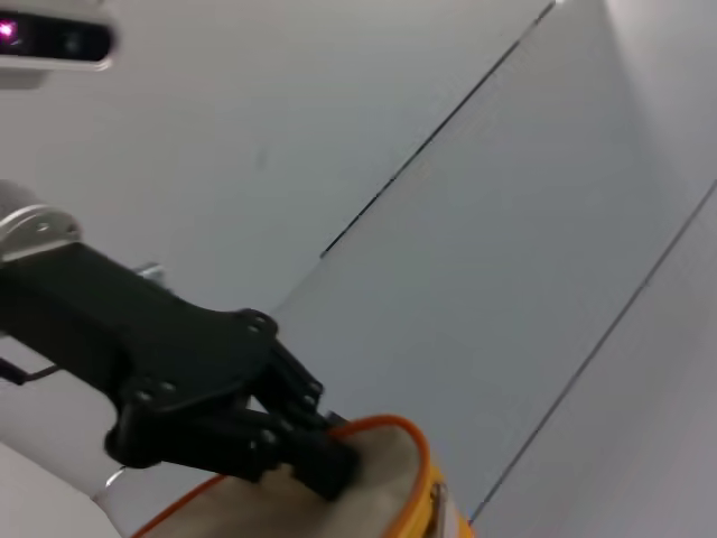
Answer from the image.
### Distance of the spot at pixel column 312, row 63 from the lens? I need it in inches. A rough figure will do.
34 inches or so.

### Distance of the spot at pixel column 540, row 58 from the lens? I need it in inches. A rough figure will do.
40 inches or so.

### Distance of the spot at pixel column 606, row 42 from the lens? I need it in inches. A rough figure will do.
39 inches or so.

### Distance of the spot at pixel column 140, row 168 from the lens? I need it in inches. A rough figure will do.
31 inches or so.

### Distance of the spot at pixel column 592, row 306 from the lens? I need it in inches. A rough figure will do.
28 inches or so.

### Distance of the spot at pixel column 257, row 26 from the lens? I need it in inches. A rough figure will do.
32 inches or so.

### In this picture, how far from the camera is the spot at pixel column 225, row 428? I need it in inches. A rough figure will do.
Roughly 8 inches from the viewpoint.

